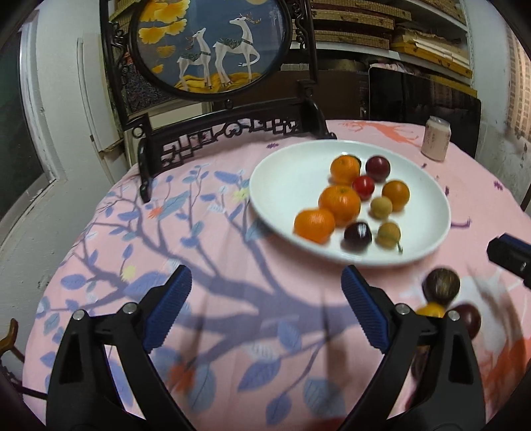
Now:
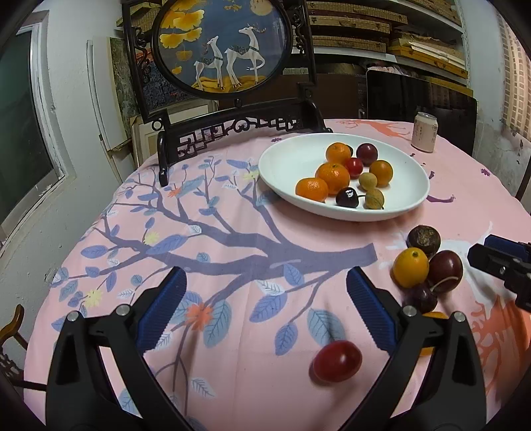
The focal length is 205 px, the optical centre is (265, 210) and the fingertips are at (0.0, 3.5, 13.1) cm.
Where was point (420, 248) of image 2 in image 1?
[438, 299]
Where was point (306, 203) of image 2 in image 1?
[307, 246]
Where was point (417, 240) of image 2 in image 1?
[435, 288]
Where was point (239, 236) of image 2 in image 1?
[224, 281]
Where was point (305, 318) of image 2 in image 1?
[301, 389]
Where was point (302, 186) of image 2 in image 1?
[303, 221]
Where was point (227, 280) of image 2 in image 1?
[210, 341]
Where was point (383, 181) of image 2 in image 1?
[398, 206]
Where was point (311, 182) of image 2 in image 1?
[314, 216]
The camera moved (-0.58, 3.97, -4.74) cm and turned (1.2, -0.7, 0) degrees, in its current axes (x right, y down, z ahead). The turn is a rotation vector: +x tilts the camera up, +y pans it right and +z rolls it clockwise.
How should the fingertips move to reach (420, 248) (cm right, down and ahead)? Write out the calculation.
Match in image 1: (438, 299)
Lens distortion: too large to triangulate
Estimated depth: about 15.8 cm
Right of the camera: about 15.4 cm
Down from the camera: about 3.8 cm
Offset = (right, down, depth) - fingertips = (15.4, 3.8, 15.8) - (0.0, 3.5, 13.1) = (15.4, 0.3, 2.7) cm
Would closing now pinch that exact spot? no
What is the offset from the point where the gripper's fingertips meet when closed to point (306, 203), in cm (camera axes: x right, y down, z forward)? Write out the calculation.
Match in image 1: (307, 246)
Lens distortion: small
Without the rotation = (307, 246) rotated by (-1.2, 0.7, 0) degrees = (310, 251)
Shift in y = 251 - 203 = 48 px
Pixels from centre = 251 - 210 = 41 px
Depth = (focal length * move down - pixels from centre * move ahead) / shift = (205 * 3.97 - 41 * (-4.74)) / 48 = (813.85 - (-194.34)) / 48 = 1008.19 / 48 = 21.0 cm
Right of the camera = (x - centre x) * depth / focal length = (306 - 265) * 21.0 / 205 = 4.2 cm
Down from the camera = (y - centre y) * depth / focal length = (203 - 210) * 21.0 / 205 = -0.7 cm
Offset = (right, down, depth) - fingertips = (4.2, -0.7, 21.0) - (0.0, 3.5, 13.1) = (4.2, -4.2, 7.9) cm
Would closing now pinch that exact spot? no
